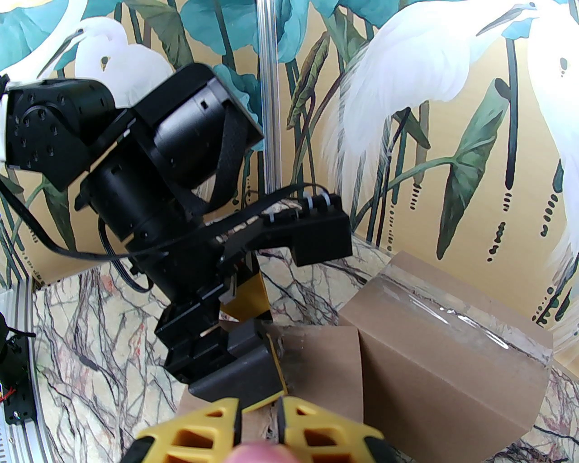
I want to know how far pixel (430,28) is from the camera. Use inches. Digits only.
13.8

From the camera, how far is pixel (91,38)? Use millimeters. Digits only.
452

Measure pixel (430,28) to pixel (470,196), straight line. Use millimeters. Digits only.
302

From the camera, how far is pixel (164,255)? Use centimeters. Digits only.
18.7

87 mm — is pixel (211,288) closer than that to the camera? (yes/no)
No

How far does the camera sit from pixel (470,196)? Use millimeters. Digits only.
421

